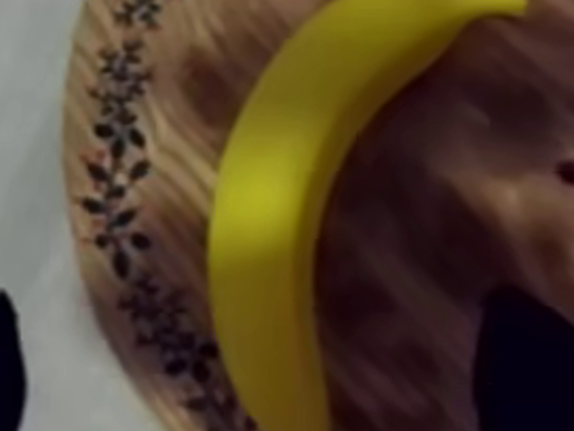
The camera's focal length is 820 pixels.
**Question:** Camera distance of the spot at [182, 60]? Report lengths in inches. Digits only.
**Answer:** 10.2

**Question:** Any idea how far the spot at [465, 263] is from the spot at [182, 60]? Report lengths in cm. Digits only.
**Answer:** 10.9

